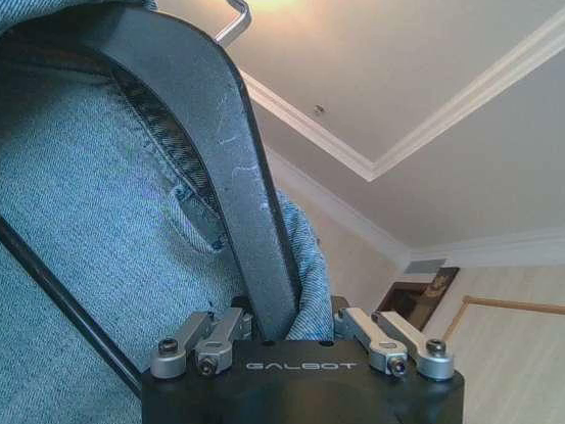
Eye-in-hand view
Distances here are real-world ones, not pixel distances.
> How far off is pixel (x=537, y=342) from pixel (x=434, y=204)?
1.38 metres
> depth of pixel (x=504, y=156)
2.26 metres
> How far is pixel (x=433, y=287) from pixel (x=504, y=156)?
1.62 metres
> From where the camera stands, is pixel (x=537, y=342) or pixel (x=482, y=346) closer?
pixel (x=537, y=342)
